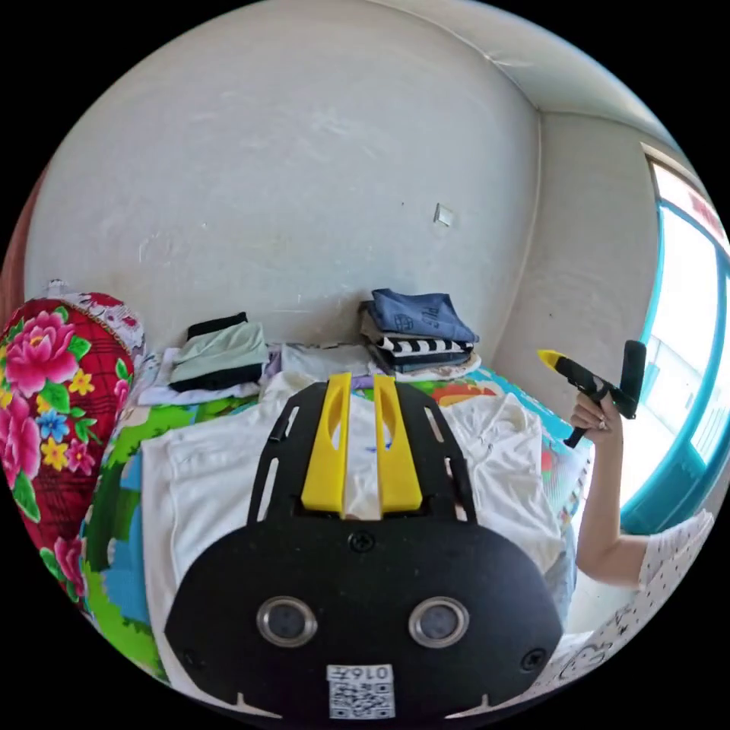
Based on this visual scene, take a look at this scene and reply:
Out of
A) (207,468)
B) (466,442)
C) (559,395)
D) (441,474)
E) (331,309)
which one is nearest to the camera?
(441,474)

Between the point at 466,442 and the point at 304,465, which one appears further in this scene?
the point at 466,442

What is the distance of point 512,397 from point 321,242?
3.139 feet

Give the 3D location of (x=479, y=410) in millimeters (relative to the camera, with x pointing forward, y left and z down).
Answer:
(659, -373, 126)

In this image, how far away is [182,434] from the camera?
369 millimetres

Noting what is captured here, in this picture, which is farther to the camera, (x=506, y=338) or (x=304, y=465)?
(x=506, y=338)

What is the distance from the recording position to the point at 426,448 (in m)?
0.078

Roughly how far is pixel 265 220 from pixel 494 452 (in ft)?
3.470

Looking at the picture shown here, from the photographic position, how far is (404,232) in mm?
873

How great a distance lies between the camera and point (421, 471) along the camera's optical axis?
69mm

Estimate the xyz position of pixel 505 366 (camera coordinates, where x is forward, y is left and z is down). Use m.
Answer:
(1.697, -1.228, -0.060)

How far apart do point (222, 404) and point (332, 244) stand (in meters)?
0.713

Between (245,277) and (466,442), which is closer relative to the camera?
(466,442)

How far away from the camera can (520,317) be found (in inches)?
60.69

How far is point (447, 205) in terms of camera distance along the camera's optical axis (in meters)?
0.877

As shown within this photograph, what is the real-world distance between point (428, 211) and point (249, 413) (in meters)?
1.140

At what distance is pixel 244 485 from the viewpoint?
0.328 metres

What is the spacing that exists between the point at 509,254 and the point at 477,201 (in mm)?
554

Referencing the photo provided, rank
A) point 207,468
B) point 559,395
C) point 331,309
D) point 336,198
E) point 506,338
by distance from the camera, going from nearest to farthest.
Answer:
point 207,468 < point 336,198 < point 331,309 < point 559,395 < point 506,338

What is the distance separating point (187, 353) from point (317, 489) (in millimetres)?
784

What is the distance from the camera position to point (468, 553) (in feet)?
0.132

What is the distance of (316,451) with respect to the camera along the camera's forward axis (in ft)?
0.249

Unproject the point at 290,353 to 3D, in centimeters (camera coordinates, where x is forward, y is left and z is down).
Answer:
(74.2, 28.0, -6.8)
